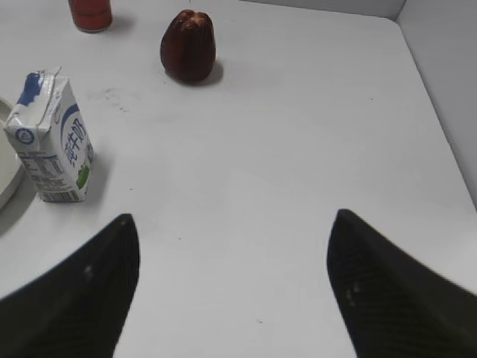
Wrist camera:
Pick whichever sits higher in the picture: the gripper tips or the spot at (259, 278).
the gripper tips
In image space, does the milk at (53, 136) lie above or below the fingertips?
above
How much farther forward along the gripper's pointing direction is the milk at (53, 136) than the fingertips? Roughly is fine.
7 inches
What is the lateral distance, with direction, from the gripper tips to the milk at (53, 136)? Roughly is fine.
left by 6 inches
